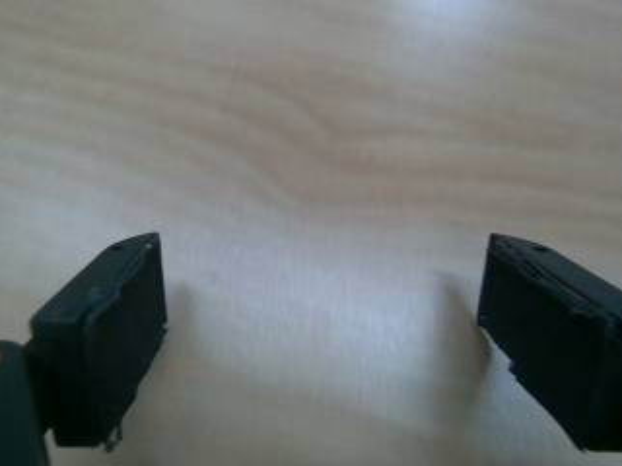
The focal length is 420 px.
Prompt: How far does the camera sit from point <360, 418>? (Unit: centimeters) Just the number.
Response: 10.0

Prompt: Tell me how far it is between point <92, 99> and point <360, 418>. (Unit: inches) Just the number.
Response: 4.9

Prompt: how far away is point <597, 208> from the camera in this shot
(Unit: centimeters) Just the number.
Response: 12.7

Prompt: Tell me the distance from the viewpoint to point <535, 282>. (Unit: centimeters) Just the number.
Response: 7.7

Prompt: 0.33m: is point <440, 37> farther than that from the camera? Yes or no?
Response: no

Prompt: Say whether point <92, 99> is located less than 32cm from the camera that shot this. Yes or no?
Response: yes

